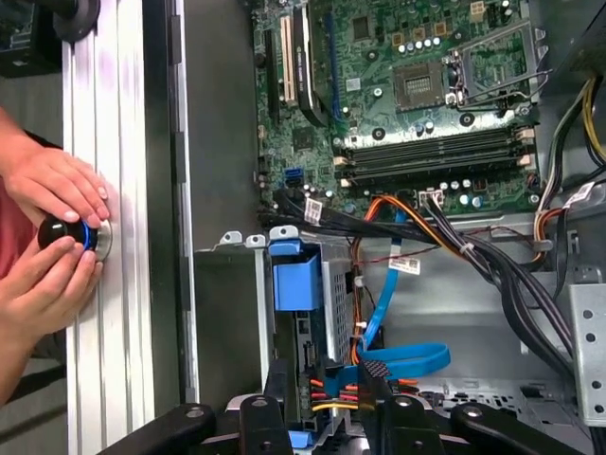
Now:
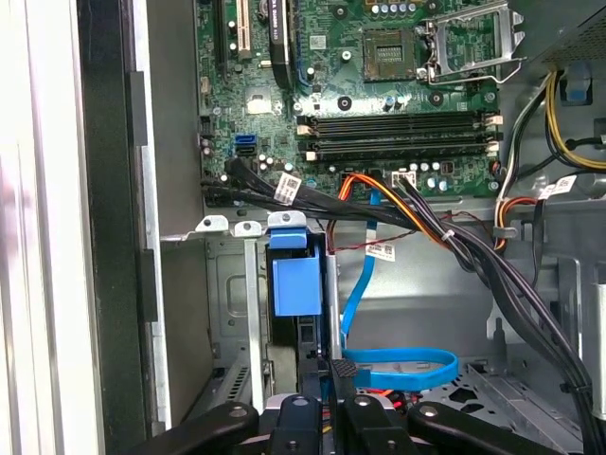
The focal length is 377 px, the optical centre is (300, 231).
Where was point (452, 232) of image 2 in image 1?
[470, 245]
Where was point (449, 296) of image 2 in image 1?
[494, 314]
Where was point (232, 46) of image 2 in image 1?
[281, 98]
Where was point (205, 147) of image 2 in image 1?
[261, 181]
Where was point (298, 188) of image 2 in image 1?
[321, 210]
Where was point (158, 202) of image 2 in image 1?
[193, 223]
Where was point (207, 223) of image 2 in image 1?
[228, 237]
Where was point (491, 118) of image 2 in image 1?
[521, 132]
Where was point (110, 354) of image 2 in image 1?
[158, 333]
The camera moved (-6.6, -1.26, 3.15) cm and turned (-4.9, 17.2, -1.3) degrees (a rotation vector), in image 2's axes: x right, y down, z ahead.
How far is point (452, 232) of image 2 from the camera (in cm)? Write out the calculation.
Same point in image 1: (470, 245)
Lens distortion: small
With the camera's turn undone = (470, 245) rotated by (4.9, -17.2, 1.3) degrees = (347, 215)
Shift in x = 347 - 452 = -105 px
Pixels from centre = 347 - 300 = 47 px
Depth = (focal length × move right - pixels from centre × move ahead) / shift = (377 × (-6.6) - 47 × 3.15) / (-105) = (-2488.2 - 148.05) / (-105) = -2636.25 / (-105) = 25.1 cm
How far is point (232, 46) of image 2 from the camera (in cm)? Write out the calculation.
Same point in image 1: (281, 98)
Lens distortion: small
With the camera's turn undone = (281, 98) rotated by (4.9, -17.2, 1.3) degrees = (163, 49)
Shift in x = 163 - 232 = -69 px
Pixels from centre = 163 - 300 = -137 px
Depth = (focal length × move right - pixels from centre × move ahead) / shift = (377 × (-6.6) - (-137) × 3.15) / (-69) = (-2488.2 - (-431.55)) / (-69) = -2056.65 / (-69) = 29.8 cm
